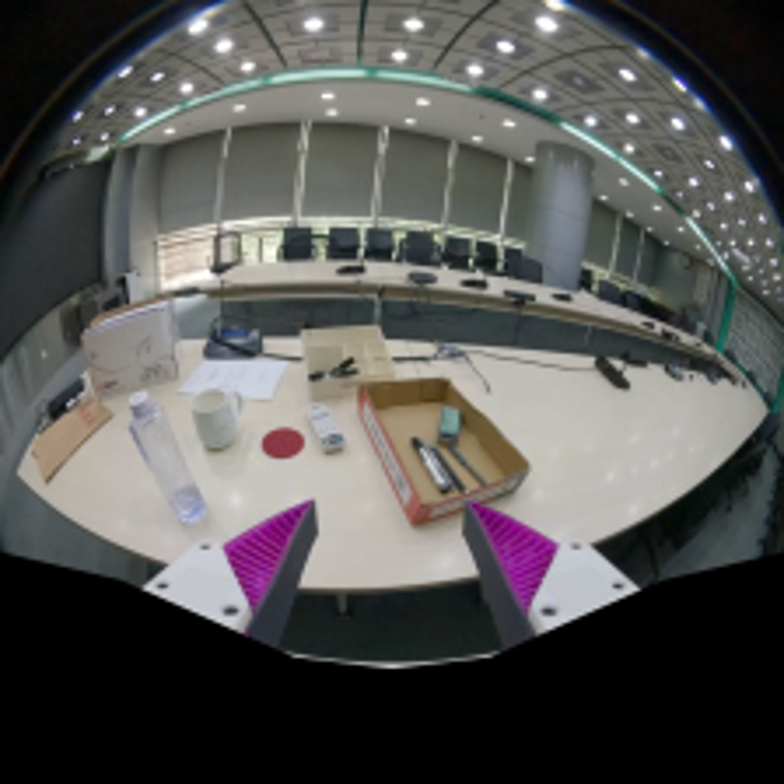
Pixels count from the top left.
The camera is 43 cm above the work surface.
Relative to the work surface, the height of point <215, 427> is 7 cm.
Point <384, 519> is 0 cm above the work surface.
